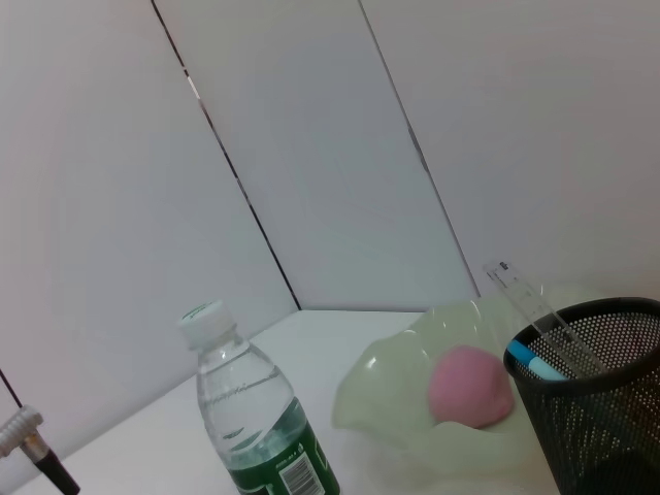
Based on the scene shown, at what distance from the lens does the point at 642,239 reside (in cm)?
49.5

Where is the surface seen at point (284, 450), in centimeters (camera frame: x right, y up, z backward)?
(-3.2, -12.3, -38.2)

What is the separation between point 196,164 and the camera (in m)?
0.93

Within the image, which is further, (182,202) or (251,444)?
(182,202)

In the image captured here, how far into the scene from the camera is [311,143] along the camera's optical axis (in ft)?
2.54

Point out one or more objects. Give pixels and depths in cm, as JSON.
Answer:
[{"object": "ruler", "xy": [536, 310], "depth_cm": 34.1}]

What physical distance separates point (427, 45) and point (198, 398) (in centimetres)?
36.9

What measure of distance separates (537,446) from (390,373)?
0.520 feet

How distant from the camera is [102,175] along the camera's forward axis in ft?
2.81

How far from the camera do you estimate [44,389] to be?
815mm

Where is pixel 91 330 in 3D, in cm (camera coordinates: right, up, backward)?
(-33.0, -11.0, -84.6)

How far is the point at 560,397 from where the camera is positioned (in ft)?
0.94

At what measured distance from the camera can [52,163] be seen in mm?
822

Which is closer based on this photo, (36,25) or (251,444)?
(251,444)

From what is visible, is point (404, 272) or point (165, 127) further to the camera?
point (165, 127)

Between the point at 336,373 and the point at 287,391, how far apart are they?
0.964 ft

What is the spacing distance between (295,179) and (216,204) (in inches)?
6.53

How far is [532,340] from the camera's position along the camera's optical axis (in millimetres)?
337
